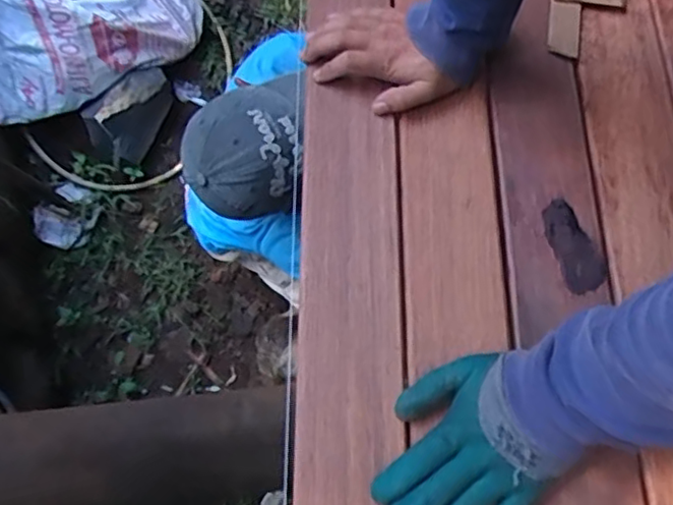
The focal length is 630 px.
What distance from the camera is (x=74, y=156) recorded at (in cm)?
166.6

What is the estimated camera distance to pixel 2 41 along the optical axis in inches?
62.06

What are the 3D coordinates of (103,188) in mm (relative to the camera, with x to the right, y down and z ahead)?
(-628, -171, 1713)

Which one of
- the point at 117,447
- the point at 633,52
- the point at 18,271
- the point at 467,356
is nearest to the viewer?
the point at 467,356

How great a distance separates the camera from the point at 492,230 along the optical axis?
57.2 centimetres

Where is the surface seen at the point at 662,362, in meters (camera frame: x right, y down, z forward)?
(0.158, 0.053, 0.303)

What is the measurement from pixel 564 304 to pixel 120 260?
1.380 m

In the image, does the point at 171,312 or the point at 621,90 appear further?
the point at 171,312

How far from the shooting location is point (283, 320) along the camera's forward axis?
1.612m

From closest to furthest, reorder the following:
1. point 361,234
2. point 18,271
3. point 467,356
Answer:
1. point 467,356
2. point 361,234
3. point 18,271

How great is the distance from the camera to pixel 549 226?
1.874ft

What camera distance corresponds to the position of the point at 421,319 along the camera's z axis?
1.782ft

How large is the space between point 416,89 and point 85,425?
2.708 feet

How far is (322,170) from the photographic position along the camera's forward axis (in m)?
0.594

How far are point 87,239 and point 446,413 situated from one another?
141.9cm

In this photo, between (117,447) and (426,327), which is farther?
(117,447)

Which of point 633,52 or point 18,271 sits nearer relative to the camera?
point 633,52

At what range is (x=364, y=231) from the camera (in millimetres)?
572

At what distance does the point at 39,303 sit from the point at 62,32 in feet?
2.221

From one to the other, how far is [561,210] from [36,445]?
88.5 centimetres

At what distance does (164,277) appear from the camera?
1665mm

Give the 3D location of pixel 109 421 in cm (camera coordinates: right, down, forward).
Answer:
(-39.3, 29.1, 110.7)

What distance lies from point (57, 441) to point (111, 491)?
12.3 cm
